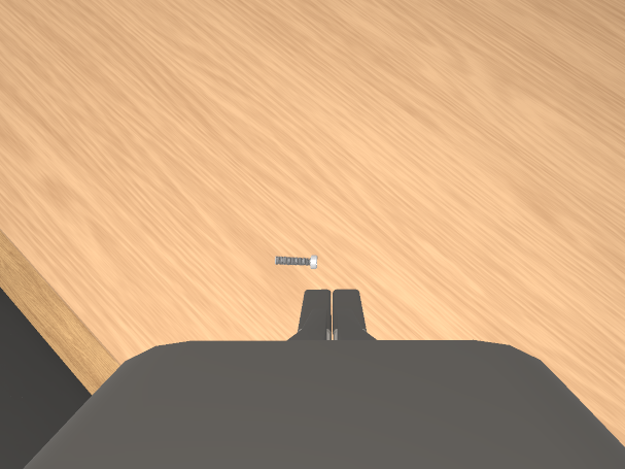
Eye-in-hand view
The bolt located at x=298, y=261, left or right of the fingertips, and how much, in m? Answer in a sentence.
For the fingers to line up with the bolt located at x=298, y=261, the hand should shift 0.030 metres left.
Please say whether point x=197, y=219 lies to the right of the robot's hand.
No
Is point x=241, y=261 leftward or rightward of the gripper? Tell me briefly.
Measured against the claw, point x=241, y=261 lies left.
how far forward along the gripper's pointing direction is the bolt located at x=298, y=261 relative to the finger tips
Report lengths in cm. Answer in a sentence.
The approach-axis offset between the TCP and the bolt located at x=298, y=261 is 19.8 centimetres.
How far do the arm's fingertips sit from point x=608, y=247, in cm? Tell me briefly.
Right now, point x=608, y=247 is 33.8 centimetres from the gripper tips.
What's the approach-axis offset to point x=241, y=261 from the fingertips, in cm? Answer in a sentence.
Moving straight along its axis, the tool tip reaches the level of point x=241, y=261 after 20.6 centimetres.
